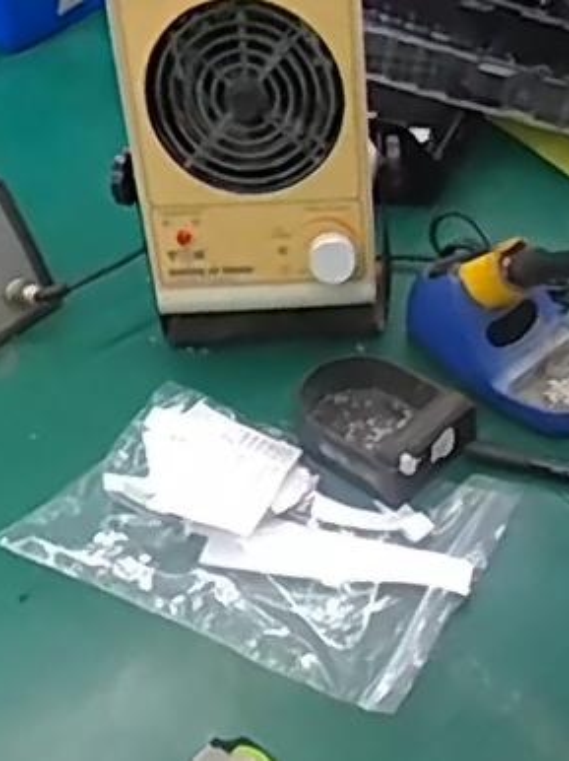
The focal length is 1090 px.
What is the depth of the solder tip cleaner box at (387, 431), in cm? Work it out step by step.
Edge pixels: (307, 374), (451, 460)
True size ≈ 10.2 cm
Size in the image = √((451 − 307)² + (460 − 374)²) = 168 px
Distance from the camera = focal length × true size ÷ size in the image = 1090 × 10.2 ÷ 168 = 66.2 cm
